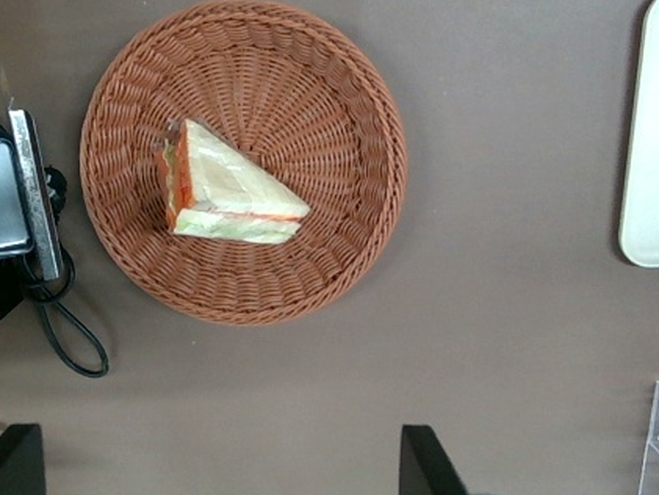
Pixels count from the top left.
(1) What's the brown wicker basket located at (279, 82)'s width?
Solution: approximately 0.291 m
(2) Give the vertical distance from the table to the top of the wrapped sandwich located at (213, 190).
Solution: approximately 0.135 m
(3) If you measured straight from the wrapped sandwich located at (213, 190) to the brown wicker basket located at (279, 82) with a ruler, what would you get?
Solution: approximately 0.137 m
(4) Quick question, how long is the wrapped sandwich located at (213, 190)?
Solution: approximately 0.135 m
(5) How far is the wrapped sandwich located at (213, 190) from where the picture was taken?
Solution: approximately 0.489 m
